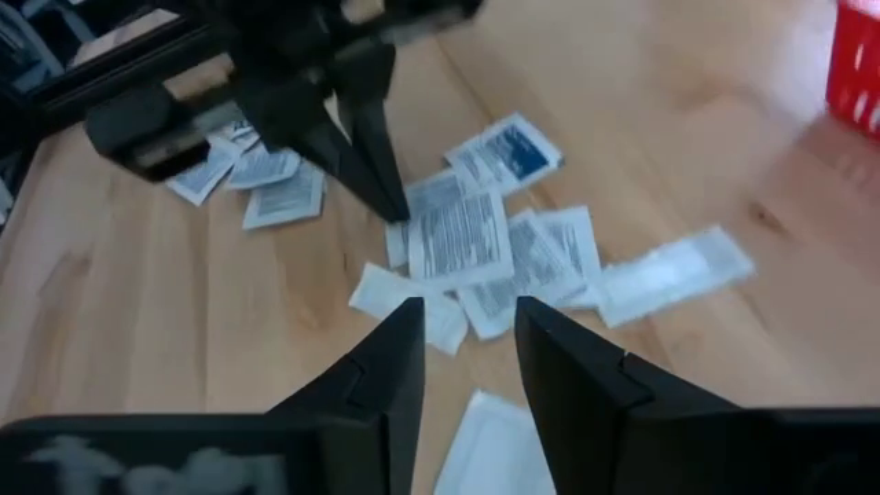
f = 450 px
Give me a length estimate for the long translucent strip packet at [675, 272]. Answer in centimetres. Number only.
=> 6.0
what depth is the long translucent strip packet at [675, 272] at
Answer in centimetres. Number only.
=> 18.0
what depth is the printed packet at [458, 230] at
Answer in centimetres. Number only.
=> 22.2
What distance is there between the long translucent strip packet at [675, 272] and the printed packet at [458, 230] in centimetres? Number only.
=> 9.7
